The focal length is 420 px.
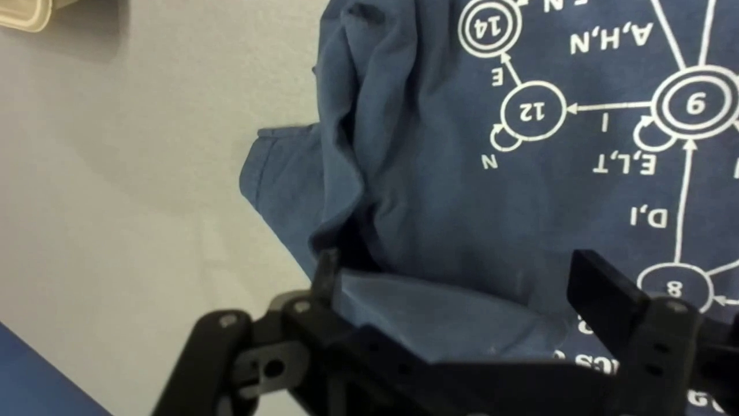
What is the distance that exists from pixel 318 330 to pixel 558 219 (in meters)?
0.142

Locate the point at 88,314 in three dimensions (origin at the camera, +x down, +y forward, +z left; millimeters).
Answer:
(117, 470, 314)

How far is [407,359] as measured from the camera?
88mm

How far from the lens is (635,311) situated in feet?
0.397

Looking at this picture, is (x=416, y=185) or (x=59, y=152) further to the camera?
(x=59, y=152)

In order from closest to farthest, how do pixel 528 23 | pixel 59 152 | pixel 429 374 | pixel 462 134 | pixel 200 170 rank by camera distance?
pixel 429 374
pixel 528 23
pixel 462 134
pixel 200 170
pixel 59 152

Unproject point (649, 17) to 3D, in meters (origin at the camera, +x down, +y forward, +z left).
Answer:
(-0.073, 0.161, -0.105)

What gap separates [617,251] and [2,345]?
0.942 metres

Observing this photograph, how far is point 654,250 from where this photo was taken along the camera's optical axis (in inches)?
7.12

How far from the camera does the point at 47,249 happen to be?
0.461 meters

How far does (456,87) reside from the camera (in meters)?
0.203

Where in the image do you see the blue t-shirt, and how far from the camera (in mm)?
[462, 179], 206 mm

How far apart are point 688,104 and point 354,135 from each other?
0.133 metres

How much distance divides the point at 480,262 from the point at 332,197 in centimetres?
8.1

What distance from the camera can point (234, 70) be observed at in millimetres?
285

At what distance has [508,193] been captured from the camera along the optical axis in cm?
20.4

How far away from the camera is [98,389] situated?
0.518 metres

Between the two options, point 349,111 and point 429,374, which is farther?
point 349,111
